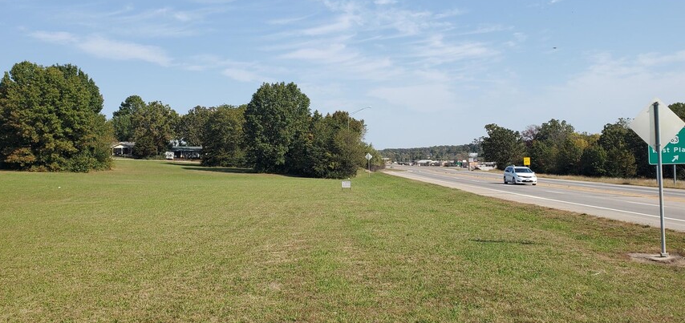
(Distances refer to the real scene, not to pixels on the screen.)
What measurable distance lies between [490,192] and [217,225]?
20.2 meters

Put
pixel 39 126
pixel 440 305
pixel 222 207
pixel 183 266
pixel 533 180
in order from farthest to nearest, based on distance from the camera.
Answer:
pixel 39 126 → pixel 533 180 → pixel 222 207 → pixel 183 266 → pixel 440 305

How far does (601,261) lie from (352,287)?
15.3 feet

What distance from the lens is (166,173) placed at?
218 ft

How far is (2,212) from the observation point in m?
17.6

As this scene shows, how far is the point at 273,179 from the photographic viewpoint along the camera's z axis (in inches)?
2140

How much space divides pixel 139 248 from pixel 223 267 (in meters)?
3.02

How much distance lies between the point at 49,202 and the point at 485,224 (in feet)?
60.7

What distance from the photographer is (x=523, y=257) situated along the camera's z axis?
28.5ft

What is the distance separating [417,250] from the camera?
955cm

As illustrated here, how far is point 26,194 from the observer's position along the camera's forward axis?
25.5 meters

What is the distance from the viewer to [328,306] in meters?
5.82

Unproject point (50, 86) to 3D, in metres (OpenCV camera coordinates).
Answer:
(-35.47, -9.16, 61.80)

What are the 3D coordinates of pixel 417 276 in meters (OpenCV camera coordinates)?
(1.12, 1.71, 7.33)

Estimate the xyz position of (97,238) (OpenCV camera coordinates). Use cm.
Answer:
(-569, 179, 1177)

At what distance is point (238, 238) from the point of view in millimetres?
11652

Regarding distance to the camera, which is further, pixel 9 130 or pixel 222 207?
pixel 9 130

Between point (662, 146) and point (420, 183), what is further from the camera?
point (420, 183)

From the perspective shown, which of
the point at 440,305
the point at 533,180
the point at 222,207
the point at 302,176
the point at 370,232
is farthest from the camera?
the point at 302,176

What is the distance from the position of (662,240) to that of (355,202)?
47.5 ft

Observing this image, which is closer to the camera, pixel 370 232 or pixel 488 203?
pixel 370 232

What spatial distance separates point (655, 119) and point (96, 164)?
224 feet

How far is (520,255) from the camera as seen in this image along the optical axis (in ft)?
29.3
